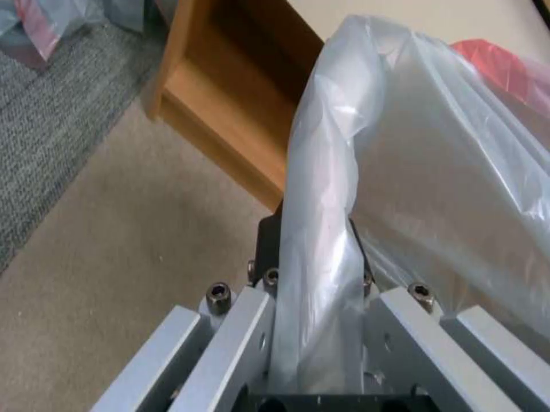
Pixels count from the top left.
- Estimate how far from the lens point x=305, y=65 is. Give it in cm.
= 66.8
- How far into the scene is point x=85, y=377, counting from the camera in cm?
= 31.9
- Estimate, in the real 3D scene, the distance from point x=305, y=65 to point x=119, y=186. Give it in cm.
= 45.5
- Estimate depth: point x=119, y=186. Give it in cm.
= 41.3
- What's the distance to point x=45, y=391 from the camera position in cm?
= 29.8
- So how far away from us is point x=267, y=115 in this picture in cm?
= 54.4
